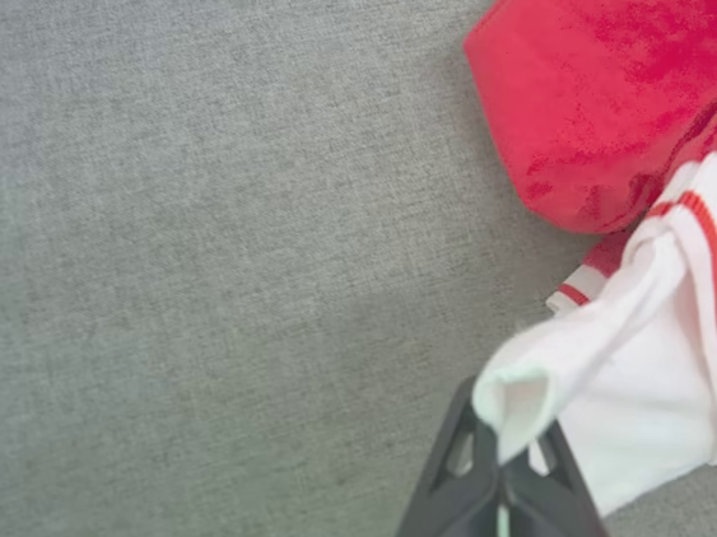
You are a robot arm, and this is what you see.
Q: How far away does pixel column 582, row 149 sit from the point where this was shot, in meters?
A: 0.182 m
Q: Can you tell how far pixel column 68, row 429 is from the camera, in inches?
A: 7.5 in
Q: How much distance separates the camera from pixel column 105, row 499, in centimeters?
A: 18.5 cm
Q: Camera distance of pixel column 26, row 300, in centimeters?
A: 20.3 cm
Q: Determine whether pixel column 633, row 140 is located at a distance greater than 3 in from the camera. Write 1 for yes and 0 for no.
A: 1
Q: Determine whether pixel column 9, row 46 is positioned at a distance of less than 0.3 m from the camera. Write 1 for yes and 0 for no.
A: 1
